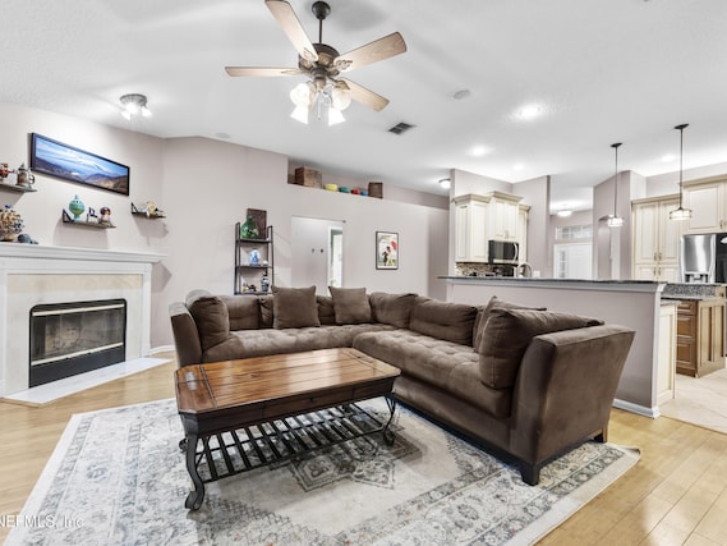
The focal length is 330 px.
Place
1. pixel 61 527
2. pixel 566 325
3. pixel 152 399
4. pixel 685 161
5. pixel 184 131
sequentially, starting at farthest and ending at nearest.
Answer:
pixel 685 161 > pixel 184 131 > pixel 152 399 > pixel 566 325 > pixel 61 527

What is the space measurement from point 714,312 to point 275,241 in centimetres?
552

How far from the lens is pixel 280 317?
362 cm

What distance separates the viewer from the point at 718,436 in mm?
2407

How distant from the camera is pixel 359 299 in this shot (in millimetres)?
4122

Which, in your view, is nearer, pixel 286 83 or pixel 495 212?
pixel 286 83

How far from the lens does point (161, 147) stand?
4222mm

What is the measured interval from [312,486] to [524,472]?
1.12 metres

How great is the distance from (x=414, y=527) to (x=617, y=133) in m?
4.92

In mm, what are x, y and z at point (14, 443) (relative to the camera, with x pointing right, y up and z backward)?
(-2245, -1092, -2060)

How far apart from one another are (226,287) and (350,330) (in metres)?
2.05

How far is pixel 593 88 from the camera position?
3197 millimetres

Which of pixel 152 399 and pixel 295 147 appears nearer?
pixel 152 399

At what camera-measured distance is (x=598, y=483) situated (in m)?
1.81

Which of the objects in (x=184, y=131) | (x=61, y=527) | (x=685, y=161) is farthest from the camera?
(x=685, y=161)

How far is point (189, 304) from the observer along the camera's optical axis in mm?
2875

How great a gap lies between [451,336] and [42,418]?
3.31 m

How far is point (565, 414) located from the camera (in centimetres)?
187

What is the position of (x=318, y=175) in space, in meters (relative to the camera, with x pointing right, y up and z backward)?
(-0.74, 1.57, -5.38)

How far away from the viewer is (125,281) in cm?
387

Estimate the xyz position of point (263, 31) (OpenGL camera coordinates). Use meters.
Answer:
(-0.72, 1.72, -2.35)

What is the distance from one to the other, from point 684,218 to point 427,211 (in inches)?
145

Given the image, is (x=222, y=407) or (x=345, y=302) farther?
(x=345, y=302)
